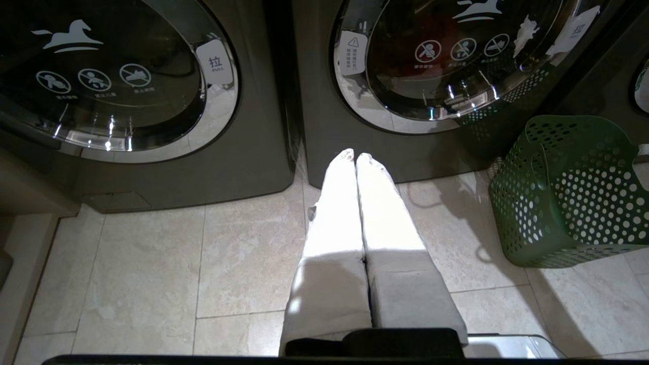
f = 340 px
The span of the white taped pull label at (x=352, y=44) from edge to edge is 5.1 cm.
